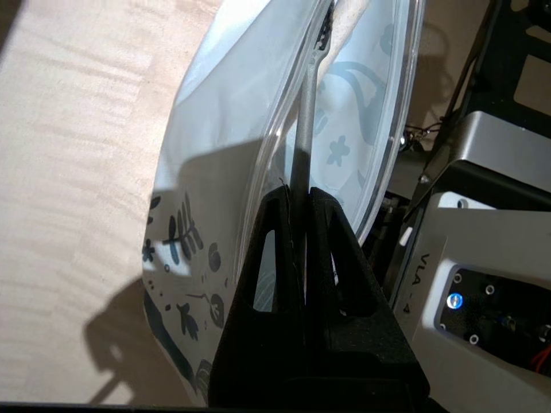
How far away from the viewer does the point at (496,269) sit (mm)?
About 269mm.
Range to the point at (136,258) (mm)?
About 223mm.
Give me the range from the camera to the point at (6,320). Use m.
About 0.208m.
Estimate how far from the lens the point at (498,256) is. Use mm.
About 268mm.
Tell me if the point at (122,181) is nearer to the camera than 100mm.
No.
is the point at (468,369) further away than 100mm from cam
Yes.
